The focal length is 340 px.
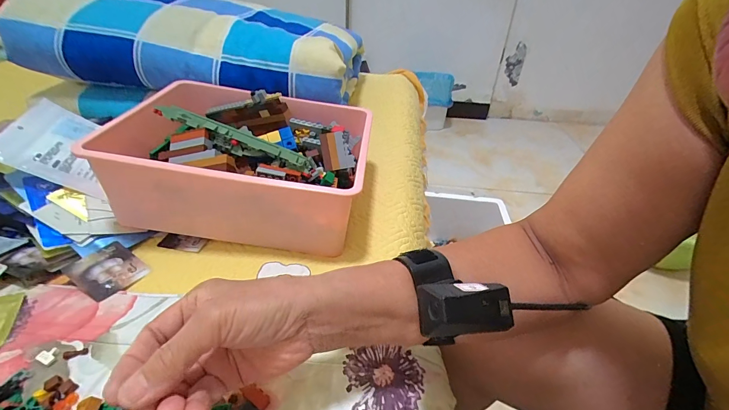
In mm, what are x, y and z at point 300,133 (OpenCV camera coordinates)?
(-89, -100, 481)

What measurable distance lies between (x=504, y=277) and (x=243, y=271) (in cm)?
28.2

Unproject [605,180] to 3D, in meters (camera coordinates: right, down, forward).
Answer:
(0.173, -0.017, 0.246)

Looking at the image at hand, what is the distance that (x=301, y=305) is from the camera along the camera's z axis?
0.22m

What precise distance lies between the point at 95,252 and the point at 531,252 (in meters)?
0.46

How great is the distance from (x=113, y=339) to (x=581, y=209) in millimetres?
427

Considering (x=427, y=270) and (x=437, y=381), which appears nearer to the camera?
(x=427, y=270)

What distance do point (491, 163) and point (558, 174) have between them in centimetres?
29.0

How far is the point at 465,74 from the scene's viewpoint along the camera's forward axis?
5.922 feet

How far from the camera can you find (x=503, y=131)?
6.093 feet

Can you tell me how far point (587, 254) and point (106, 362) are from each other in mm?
419

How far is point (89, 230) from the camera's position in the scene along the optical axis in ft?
1.33

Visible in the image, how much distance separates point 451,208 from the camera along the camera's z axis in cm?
101.6

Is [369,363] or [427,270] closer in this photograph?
[427,270]

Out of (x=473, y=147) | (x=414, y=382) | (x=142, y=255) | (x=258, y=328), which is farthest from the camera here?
(x=473, y=147)

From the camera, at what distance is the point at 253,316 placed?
8.27 inches

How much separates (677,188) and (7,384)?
52.3 cm

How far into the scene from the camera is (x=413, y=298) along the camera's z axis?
252 millimetres

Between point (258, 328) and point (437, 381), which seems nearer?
point (258, 328)

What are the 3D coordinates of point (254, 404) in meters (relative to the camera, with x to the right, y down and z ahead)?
(-0.088, 0.159, 0.274)

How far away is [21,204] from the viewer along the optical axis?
398mm

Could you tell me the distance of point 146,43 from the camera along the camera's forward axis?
1.761ft

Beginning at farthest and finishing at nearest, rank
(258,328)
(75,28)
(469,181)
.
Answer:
(469,181) → (75,28) → (258,328)
